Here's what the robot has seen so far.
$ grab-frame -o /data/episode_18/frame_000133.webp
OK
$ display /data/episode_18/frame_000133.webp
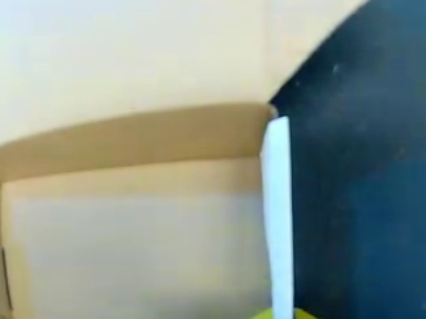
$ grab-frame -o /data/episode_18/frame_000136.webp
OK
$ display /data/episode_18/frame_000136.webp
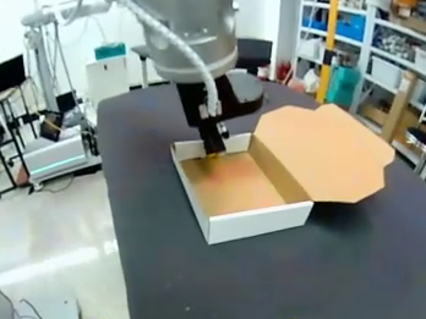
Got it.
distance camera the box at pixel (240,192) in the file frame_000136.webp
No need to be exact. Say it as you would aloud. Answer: Thirty-eight centimetres
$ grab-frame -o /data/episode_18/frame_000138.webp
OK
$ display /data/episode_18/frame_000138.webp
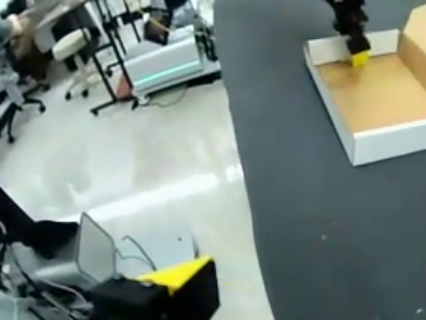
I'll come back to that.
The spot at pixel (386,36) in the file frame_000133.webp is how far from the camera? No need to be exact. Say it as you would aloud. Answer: Eleven centimetres
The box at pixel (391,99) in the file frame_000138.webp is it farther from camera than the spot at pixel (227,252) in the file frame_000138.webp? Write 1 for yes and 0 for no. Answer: 0
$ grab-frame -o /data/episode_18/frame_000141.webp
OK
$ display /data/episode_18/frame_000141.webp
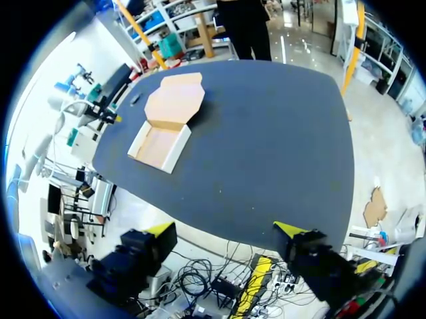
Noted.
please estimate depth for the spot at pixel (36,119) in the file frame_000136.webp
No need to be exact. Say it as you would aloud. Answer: One hundred ninety-five centimetres
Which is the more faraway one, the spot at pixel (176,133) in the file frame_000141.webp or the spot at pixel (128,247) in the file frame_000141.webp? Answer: The spot at pixel (176,133) in the file frame_000141.webp
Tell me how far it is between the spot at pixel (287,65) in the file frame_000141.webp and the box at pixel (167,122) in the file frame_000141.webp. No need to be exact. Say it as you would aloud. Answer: Fifty-five centimetres
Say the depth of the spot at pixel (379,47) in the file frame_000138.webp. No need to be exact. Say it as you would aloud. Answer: Thirty-nine centimetres
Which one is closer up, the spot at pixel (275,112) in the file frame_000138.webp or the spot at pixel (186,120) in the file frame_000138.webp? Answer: The spot at pixel (275,112) in the file frame_000138.webp
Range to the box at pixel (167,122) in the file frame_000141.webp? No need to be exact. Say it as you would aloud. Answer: Forty centimetres
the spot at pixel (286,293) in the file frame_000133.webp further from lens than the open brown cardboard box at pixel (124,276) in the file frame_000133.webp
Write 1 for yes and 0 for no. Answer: 0
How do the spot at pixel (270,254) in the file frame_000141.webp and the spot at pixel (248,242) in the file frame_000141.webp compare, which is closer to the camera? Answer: The spot at pixel (248,242) in the file frame_000141.webp
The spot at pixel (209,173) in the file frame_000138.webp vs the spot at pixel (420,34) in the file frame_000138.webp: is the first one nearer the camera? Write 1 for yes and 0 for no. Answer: 0
